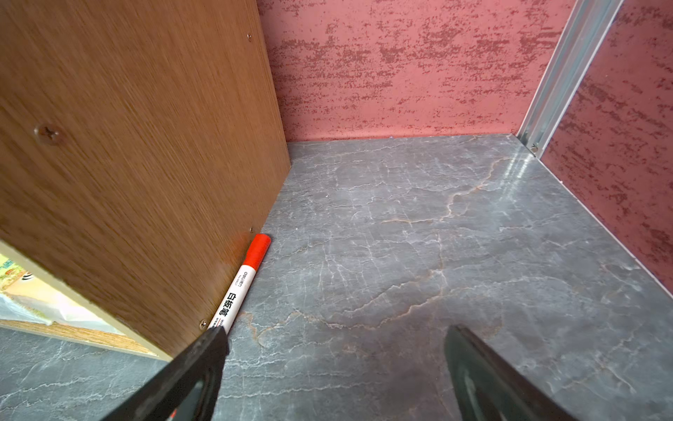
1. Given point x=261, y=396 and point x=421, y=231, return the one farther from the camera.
Comparing point x=261, y=396 with point x=421, y=231, the object at greater depth is point x=421, y=231.
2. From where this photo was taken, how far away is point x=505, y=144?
Looking through the camera, point x=505, y=144 is about 35.8 cm away.
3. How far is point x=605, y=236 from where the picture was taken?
From where the picture was taken, point x=605, y=236 is about 23.2 cm away.
